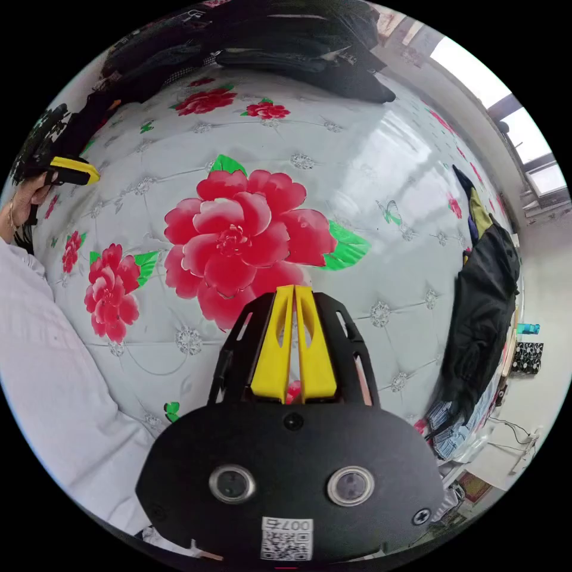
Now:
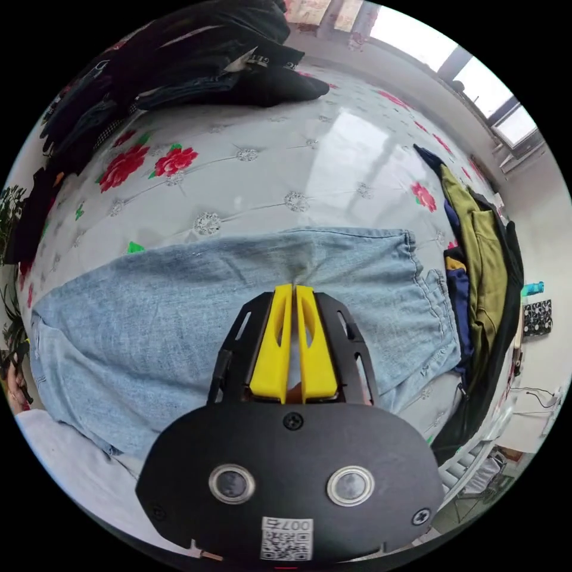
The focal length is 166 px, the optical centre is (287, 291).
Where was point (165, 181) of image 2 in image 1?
[260, 121]
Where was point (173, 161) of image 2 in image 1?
[266, 110]
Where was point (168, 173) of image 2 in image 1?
[262, 117]
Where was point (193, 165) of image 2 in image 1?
[287, 119]
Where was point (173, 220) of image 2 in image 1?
[270, 150]
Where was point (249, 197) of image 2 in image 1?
[335, 156]
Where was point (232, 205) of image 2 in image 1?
[322, 157]
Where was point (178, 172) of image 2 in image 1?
[273, 119]
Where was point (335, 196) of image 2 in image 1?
[394, 179]
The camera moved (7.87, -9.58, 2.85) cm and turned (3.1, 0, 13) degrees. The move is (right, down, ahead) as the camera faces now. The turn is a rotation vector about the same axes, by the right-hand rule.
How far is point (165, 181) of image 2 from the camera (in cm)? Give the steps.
Match in image 1: (260, 121)
Lens distortion: too large to triangulate
Depth ≈ 18.5 cm
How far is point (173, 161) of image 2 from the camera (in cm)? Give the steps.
Match in image 1: (266, 110)
Lens distortion: too large to triangulate
Depth ≈ 19.1 cm
